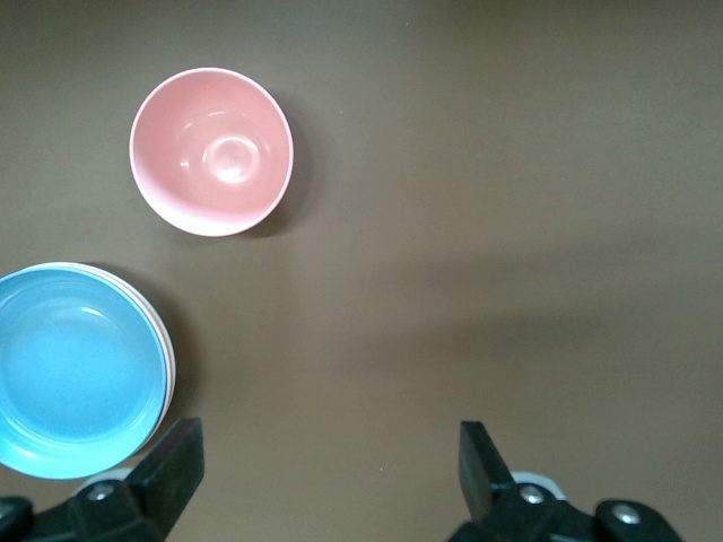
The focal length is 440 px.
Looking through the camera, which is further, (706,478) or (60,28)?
(706,478)

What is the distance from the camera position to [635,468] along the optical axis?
452mm

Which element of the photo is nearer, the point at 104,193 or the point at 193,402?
the point at 104,193

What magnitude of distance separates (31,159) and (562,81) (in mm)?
508

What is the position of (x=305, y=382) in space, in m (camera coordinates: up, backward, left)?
(-0.110, -0.441, 0.059)

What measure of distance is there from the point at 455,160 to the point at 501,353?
19.5cm

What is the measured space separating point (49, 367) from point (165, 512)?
1.317ft

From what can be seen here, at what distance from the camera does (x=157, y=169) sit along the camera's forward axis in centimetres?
37.6

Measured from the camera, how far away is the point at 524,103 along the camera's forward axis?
0.41 m

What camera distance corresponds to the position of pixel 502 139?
1.343ft

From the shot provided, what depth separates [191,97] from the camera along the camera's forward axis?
37.0 centimetres

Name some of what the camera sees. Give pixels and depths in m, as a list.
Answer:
- blue plate (73, 374): 0.429 m

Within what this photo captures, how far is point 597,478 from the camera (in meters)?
0.45

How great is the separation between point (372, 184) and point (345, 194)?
2.7 centimetres

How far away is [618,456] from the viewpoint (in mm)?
450

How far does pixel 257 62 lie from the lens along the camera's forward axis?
0.40m

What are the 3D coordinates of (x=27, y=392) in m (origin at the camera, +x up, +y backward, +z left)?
(-0.119, -0.431, 0.335)
